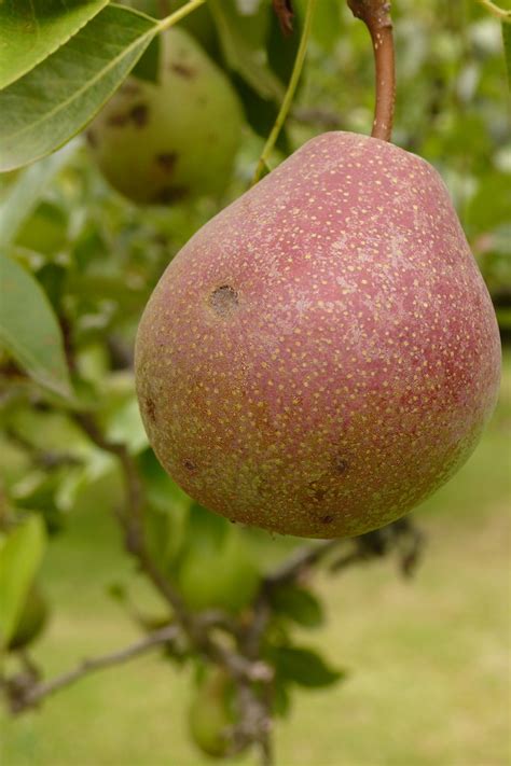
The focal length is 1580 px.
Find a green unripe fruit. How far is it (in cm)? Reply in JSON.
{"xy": [169, 129], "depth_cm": 57.3}
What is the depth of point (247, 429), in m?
0.399
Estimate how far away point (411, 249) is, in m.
0.405
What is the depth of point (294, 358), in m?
0.396
